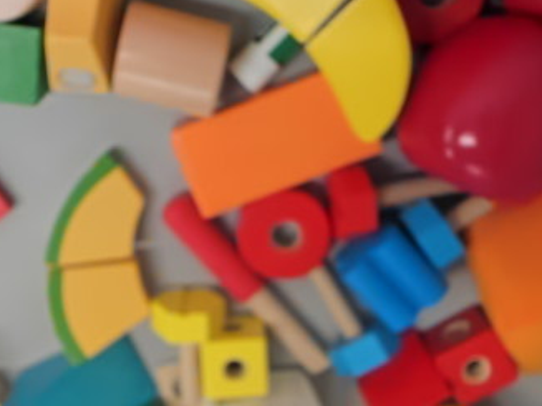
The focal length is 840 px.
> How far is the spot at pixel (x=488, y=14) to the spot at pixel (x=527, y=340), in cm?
15.4 centimetres
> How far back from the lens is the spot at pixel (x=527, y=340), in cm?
40.2 centimetres
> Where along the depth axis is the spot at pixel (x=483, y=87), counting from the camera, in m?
0.347 metres
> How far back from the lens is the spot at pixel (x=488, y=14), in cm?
39.7 centimetres
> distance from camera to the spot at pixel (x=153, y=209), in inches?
16.5 inches
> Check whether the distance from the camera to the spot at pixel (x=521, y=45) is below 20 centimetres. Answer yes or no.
No
